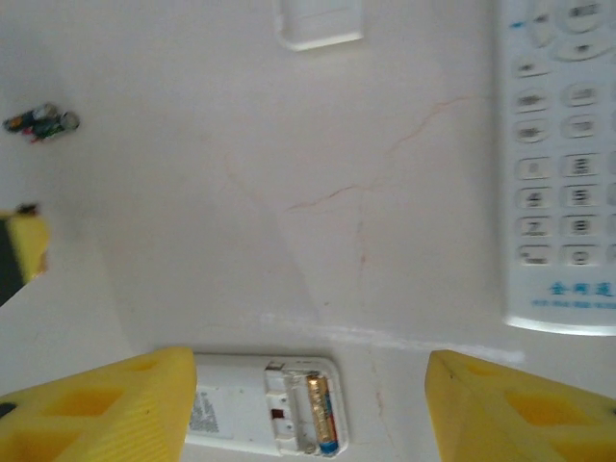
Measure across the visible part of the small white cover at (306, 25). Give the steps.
Real size ≈ 4.2 cm
Edges: (274, 25), (361, 25)
Size in pixels = 361 - 274 = 87 px
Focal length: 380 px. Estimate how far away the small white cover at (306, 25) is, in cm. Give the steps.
Distance = focal length * real size / size in pixels = 380 * 4.2 / 87 = 18.3 cm
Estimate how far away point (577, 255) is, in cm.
13.0
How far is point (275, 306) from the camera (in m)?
0.204
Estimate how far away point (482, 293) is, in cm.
16.6
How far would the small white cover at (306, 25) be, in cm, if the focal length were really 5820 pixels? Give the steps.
Distance = focal length * real size / size in pixels = 5820 * 4.2 / 87 = 281.0 cm
